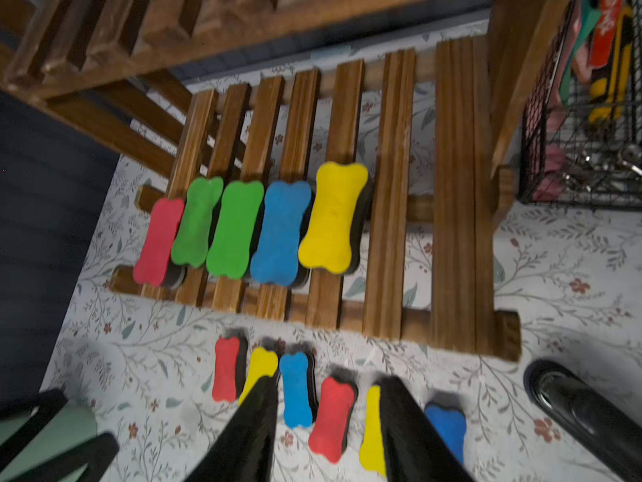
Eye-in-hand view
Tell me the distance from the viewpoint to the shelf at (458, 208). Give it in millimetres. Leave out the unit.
169
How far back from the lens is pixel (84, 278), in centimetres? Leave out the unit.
52.8
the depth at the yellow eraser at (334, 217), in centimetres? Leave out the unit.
17.9
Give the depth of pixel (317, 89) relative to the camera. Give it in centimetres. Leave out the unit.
23.9
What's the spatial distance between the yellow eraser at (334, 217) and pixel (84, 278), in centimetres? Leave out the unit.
58.0
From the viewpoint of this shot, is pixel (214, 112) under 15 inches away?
yes
